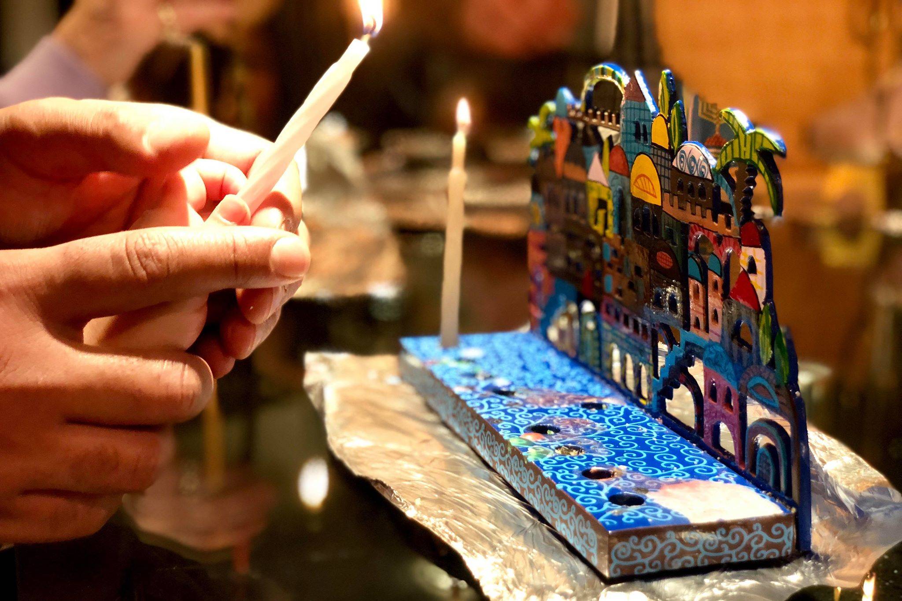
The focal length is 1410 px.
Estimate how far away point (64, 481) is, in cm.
39.4
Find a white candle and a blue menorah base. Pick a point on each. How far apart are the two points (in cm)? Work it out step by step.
White candle: pixel (454, 231), depth ≈ 57.1 cm
Blue menorah base: pixel (596, 459), depth ≈ 44.0 cm
Offset in the image plane ≈ 8.9 cm
Depth offset = 57.1 − 44.0 = 13.1 cm
Straight-line distance = √(offset in the image plane² + depth offset²) = √(8.9² + 13.1²) = 15.8 cm
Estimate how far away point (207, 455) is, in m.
0.51
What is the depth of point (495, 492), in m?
0.46
